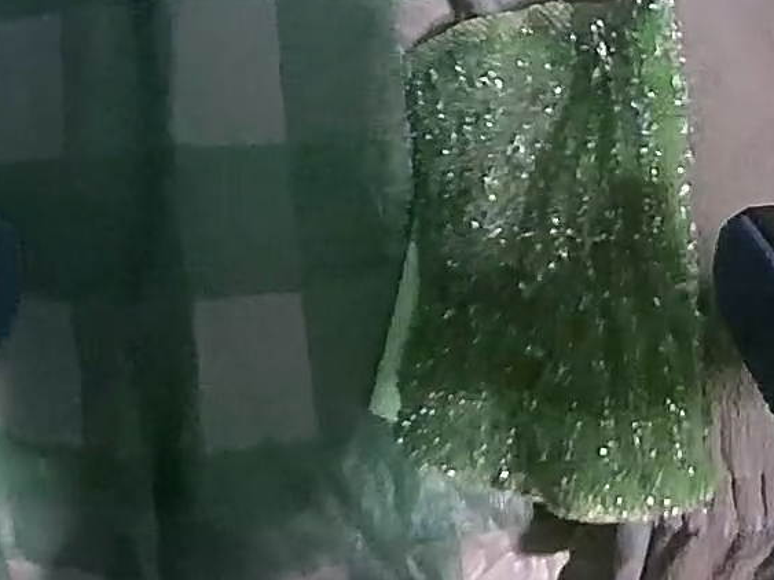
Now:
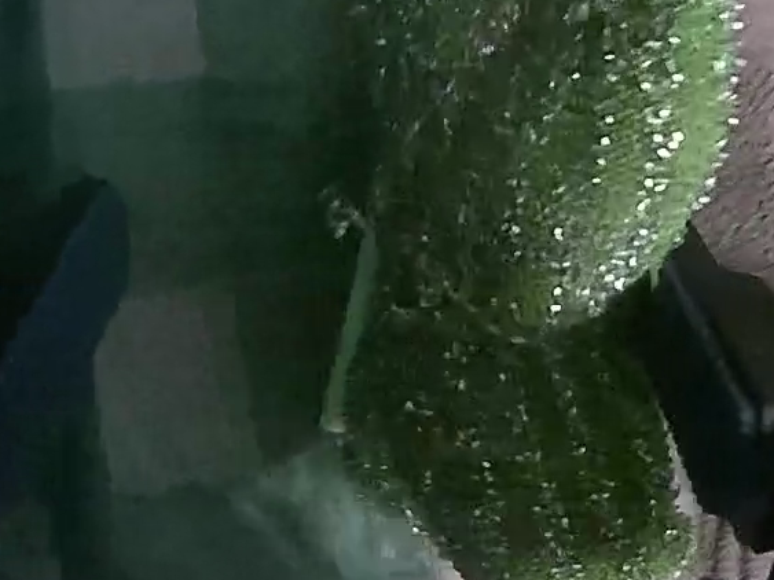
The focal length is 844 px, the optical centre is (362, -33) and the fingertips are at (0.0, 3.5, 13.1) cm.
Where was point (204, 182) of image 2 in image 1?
[292, 219]
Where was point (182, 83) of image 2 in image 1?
[272, 146]
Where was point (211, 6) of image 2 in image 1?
[294, 90]
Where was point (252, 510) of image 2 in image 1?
[312, 478]
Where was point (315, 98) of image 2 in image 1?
[374, 159]
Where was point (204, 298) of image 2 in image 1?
[292, 304]
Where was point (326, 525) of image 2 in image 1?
[367, 494]
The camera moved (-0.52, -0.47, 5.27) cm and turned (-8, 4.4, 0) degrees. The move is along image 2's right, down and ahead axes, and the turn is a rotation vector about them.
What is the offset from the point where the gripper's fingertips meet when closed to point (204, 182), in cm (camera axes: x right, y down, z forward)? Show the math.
In image 1: (292, 219)
Lens distortion: small
Without the rotation = (292, 219) rotated by (8, -4.4, 0) degrees = (229, 97)
Disparity in y = 97 − 182 = -85 px
Pixels from centre = 97 − (-33) = 130 px
Depth = (focal length × move down − pixels from centre × move ahead) / disparity = (844 × (-0.47) − 130 × 5.27) / (-85) = (-396.68 − 685.1) / (-85) = -1081.78 / (-85) = 12.7 cm
Right of the camera ≈ -2.5 cm
Down from the camera ≈ 3.4 cm
Offset = (right, down, depth) − fingertips = (-2.5, 3.4, 12.7) − (0.0, 3.5, 13.1) = (-2.5, -0.1, -0.4) cm
Would closing now pinch that exact spot? maybe
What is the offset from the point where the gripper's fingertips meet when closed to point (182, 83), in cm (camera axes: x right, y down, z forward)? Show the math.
In image 1: (272, 146)
Lens distortion: small
Without the rotation = (272, 146) rotated by (8, -4.4, 0) degrees = (208, 27)
Disparity in y = 27 − 83 = -56 px
Pixels from centre = 27 − (-33) = 60 px
Depth = (focal length × move down − pixels from centre × move ahead) / disparity = (844 × (-0.47) − 60 × 5.27) / (-56) = (-396.68 − 316.2) / (-56) = -712.88 / (-56) = 12.7 cm
Right of the camera = (x − centre x) × depth / focal length = (182 − 362) × 12.7 / 844 = -2.7 cm
Down from the camera = (y − centre y) × depth / focal length = (83 − (-33)) × 12.7 / 844 = 1.7 cm
Offset = (right, down, depth) − fingertips = (-2.7, 1.7, 12.7) − (0.0, 3.5, 13.1) = (-2.7, -1.8, -0.4) cm
Would closing now pinch that exact spot? maybe
